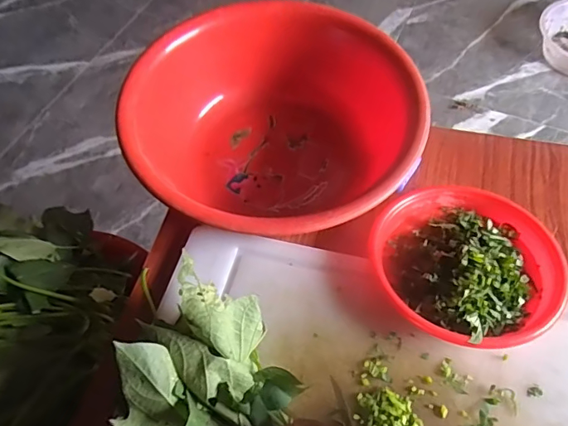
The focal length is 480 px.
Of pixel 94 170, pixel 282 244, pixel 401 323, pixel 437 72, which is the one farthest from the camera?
pixel 437 72

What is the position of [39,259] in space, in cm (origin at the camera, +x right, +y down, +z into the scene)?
(-28.5, 5.6, 56.6)

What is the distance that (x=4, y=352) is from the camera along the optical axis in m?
0.514

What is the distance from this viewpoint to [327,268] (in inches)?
20.12

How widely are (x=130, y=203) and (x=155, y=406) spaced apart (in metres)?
0.745

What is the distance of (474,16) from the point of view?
1.426m

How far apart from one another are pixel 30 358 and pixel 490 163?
57.1 cm

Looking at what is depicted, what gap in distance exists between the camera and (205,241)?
0.530m

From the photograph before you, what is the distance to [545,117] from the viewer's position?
122.2 centimetres

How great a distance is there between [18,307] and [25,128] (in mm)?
745

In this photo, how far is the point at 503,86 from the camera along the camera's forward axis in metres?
1.284

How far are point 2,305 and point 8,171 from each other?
2.142 ft

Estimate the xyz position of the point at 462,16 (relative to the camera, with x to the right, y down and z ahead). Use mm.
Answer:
(534, -586, 1430)

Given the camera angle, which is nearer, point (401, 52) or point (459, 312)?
point (459, 312)

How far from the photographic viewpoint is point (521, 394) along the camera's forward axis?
16.78 inches

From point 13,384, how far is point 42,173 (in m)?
0.708

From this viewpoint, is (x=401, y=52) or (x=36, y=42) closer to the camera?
(x=401, y=52)

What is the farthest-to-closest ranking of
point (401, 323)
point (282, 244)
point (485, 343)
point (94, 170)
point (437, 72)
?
point (437, 72) > point (94, 170) > point (282, 244) > point (401, 323) > point (485, 343)

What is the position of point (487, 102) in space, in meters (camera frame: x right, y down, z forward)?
(0.541, -0.293, 1.259)

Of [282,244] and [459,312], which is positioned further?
[282,244]

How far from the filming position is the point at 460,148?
60.2 centimetres

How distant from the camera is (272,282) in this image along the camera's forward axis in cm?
50.5

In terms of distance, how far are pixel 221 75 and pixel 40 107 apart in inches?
30.16
